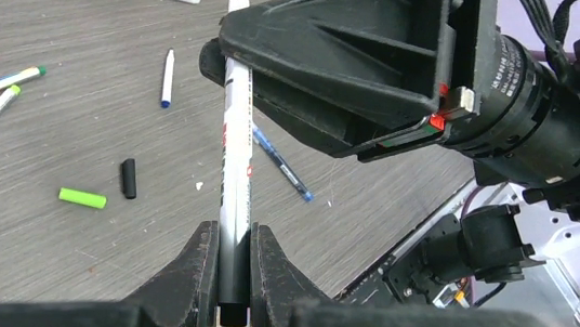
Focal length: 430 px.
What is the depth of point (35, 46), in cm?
44.3
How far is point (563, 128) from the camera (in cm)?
20.2
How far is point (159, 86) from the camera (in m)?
0.50
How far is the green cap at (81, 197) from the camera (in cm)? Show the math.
Physical span ≈ 4.2 cm
Opposite edges: (60, 193), (105, 203)
Apparent span = √((105 - 60)² + (203 - 193)²) = 46 px
Depth = focal length × physical span / apparent span = 430 × 4.2 / 46 = 39.3 cm
